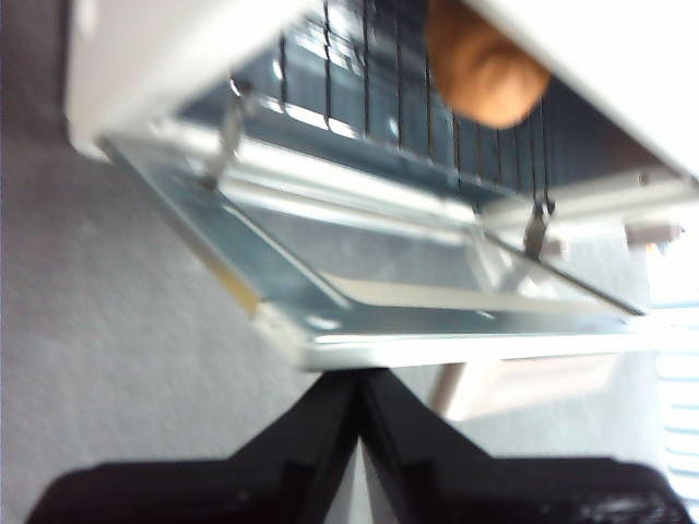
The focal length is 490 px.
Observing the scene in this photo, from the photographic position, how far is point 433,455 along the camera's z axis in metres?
0.08

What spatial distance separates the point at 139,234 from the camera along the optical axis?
0.25 metres

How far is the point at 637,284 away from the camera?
2.565 ft

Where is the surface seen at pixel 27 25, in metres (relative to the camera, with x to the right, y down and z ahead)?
(-0.151, -0.109, 0.227)

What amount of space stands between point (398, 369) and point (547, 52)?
0.27 meters

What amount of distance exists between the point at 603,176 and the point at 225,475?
1.076 feet

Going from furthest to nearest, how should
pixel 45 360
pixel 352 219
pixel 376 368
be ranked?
1. pixel 352 219
2. pixel 45 360
3. pixel 376 368

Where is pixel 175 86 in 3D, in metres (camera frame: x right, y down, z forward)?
(-0.061, -0.059, 0.167)

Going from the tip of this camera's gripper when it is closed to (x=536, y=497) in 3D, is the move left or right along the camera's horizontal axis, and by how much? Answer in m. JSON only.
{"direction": "right", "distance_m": 0.018}

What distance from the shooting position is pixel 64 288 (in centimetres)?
22.6

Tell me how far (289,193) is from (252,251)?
166 millimetres

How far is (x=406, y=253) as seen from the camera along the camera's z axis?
0.40m

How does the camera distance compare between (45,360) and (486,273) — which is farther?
(486,273)

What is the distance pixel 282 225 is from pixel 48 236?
0.13 meters

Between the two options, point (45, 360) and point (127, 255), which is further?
point (127, 255)

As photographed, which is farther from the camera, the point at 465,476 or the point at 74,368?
the point at 74,368

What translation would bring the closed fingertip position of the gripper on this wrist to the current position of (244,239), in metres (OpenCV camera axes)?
(-0.035, -0.037, 0.027)

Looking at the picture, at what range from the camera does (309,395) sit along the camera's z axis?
10.1 cm

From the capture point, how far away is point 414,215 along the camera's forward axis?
14.25 inches

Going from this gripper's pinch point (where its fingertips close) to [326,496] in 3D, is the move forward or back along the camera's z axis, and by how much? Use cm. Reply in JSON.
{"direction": "back", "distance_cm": 4.1}

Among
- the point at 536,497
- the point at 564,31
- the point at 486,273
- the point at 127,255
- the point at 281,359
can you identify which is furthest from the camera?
the point at 486,273

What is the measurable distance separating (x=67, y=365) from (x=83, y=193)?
8.0cm

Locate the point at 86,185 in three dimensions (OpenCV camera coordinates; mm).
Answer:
(-129, -37, 237)

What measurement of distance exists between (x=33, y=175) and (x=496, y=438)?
413 mm

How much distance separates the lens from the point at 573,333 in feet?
0.58

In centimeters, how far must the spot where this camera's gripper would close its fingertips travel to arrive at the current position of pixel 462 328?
3.3

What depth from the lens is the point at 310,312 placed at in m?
0.11
